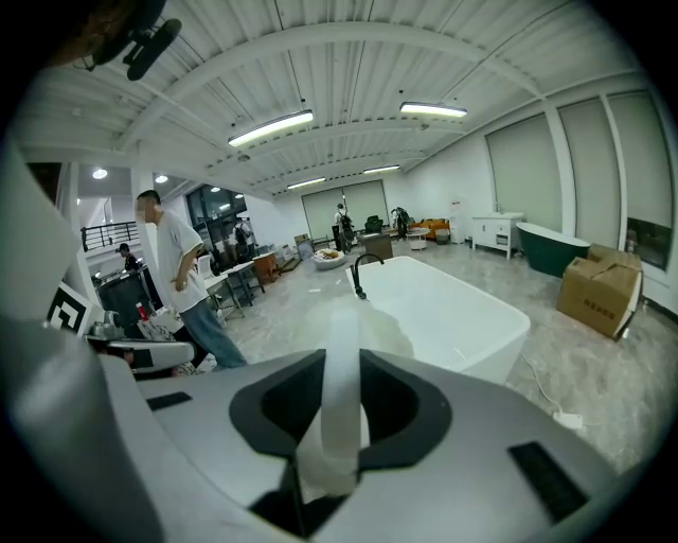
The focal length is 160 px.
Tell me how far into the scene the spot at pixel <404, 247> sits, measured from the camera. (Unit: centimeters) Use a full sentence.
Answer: Measured from the camera, the spot at pixel <404, 247> is 456.0 centimeters away.
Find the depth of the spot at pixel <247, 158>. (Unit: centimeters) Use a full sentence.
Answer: Measured from the camera, the spot at pixel <247, 158> is 206.0 centimeters away.
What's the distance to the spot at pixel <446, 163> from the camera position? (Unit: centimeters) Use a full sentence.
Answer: The spot at pixel <446, 163> is at a depth of 352.8 centimeters.
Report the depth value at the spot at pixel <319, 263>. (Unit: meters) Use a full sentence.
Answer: From the viewpoint of this photo, the spot at pixel <319, 263> is 4.162 meters away.
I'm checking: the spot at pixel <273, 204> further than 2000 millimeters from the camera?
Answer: Yes.
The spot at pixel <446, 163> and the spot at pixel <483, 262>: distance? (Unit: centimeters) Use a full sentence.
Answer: The distance of the spot at pixel <446, 163> from the spot at pixel <483, 262> is about 312.1 centimeters.
